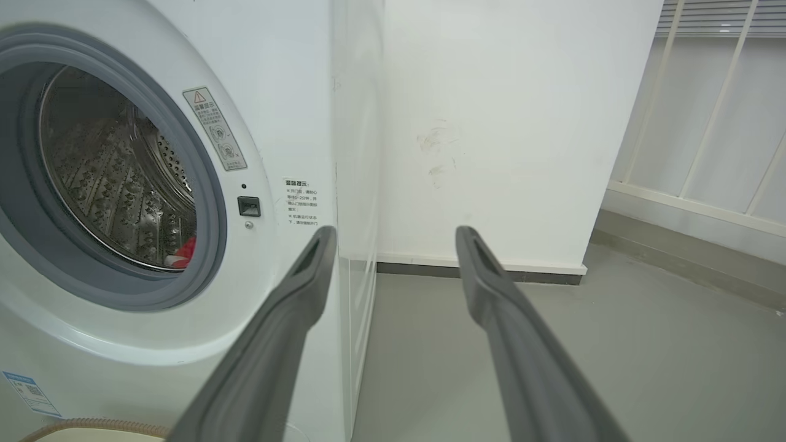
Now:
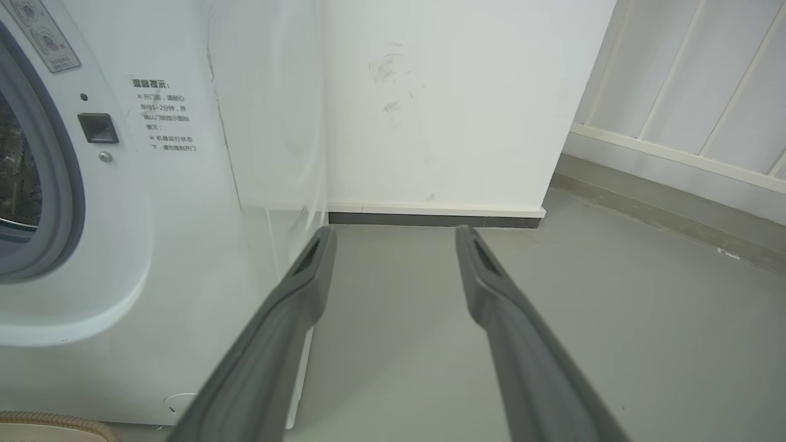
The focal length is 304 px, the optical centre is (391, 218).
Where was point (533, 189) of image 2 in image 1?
[574, 245]
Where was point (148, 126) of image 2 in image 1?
[289, 209]
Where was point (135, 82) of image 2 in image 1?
[287, 182]
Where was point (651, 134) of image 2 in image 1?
[693, 192]
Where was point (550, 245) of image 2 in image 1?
[593, 302]
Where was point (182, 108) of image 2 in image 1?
[314, 198]
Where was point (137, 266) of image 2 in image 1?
[251, 303]
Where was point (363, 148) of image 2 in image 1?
[410, 206]
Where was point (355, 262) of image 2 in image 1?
[400, 310]
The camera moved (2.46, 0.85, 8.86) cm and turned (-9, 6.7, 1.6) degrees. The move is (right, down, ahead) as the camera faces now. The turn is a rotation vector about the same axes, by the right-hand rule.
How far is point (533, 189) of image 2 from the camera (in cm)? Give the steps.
In image 1: (574, 245)
Lens distortion: small
Without the rotation = (574, 245) rotated by (9, -6.7, -1.6) degrees = (528, 193)
Shift in x = 528 - 533 = -5 px, too small to triangulate
Depth ≈ 93.3 cm
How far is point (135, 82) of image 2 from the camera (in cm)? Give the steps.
In image 1: (287, 182)
Lens distortion: too large to triangulate
Depth ≈ 18.5 cm
